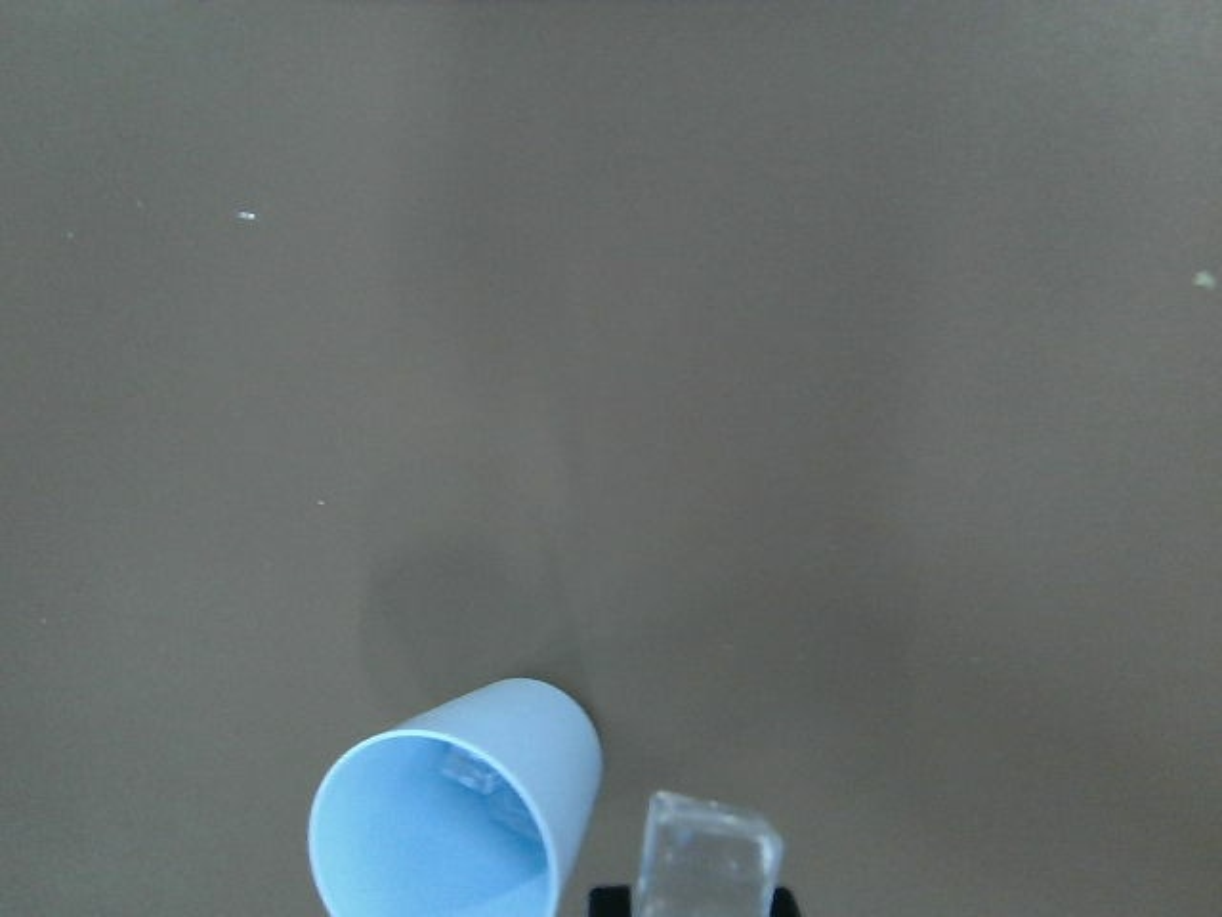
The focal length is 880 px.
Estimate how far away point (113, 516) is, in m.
0.375
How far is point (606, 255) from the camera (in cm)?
31.1
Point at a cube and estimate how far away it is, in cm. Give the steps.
Pixel: (707, 860)
Opposite edges: (642, 853), (778, 875)
Size in pixels = √((778 - 642)² + (875 - 853)²) = 138 px
True size ≈ 2.5 cm
Depth = focal length × true size / size in pixels = 880 × 2.5 / 138 = 15.9 cm
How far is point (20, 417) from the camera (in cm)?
38.5
